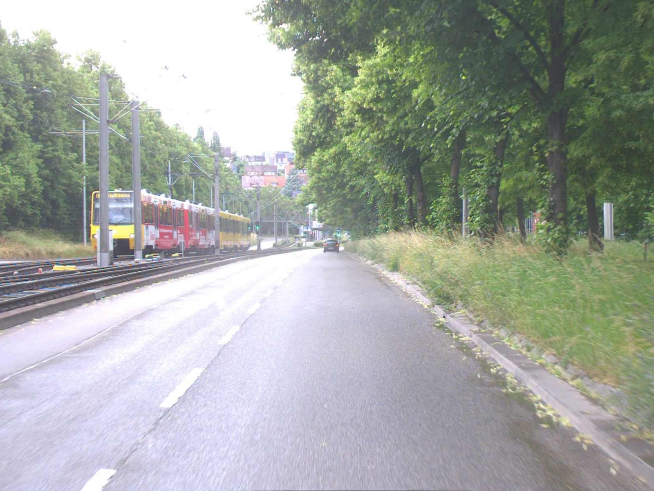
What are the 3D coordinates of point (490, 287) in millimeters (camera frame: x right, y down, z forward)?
(2324, 595, 19850)

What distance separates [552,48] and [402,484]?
1670 cm

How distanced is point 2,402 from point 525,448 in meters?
4.53

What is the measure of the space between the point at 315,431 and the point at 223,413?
1333 millimetres

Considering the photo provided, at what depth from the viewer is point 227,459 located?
9.20 m

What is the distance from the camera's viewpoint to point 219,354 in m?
16.5

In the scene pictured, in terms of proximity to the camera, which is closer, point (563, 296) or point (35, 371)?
point (35, 371)

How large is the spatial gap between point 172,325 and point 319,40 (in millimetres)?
6271

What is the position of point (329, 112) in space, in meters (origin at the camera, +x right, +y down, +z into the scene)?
(0.10, -4.86, 51.53)

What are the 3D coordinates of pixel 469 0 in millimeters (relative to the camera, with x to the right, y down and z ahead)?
(2145, -3651, 20986)

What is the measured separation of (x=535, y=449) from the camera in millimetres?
9748

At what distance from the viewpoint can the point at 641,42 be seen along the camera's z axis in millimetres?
19348

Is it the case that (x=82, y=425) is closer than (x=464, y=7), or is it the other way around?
(x=82, y=425)

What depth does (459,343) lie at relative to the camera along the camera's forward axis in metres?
18.2

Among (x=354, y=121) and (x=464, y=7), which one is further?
(x=354, y=121)

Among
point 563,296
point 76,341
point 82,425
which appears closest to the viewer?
point 82,425

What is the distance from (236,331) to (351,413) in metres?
8.22

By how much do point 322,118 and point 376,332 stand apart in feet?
107

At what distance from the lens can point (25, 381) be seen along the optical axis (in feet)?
43.6

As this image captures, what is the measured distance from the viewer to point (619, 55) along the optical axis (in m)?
21.4

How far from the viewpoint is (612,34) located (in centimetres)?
1993

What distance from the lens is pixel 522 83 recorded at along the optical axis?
70.5 feet

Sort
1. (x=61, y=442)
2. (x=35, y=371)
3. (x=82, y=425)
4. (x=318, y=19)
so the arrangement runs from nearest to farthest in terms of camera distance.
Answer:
(x=61, y=442) → (x=82, y=425) → (x=35, y=371) → (x=318, y=19)
